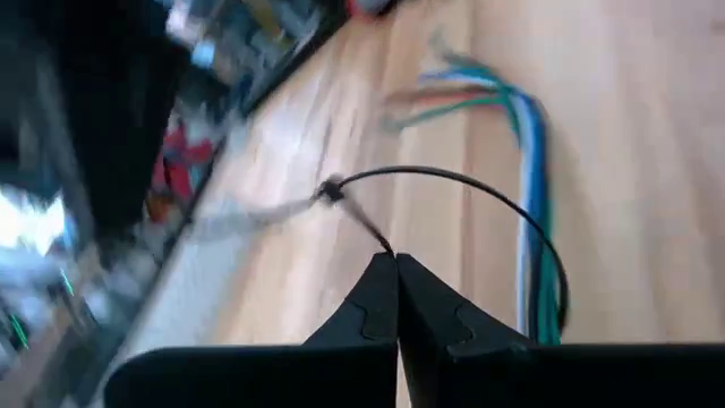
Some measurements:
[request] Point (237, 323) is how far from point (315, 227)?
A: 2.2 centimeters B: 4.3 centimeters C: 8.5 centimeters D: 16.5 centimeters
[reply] C: 8.5 centimeters
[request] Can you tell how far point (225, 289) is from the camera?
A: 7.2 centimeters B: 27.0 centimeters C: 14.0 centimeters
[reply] B: 27.0 centimeters
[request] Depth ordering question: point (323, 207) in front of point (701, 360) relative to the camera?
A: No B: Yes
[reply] A: No
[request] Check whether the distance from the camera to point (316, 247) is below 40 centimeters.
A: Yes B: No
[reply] A: Yes
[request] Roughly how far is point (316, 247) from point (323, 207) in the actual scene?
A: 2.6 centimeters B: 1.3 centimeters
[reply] A: 2.6 centimeters
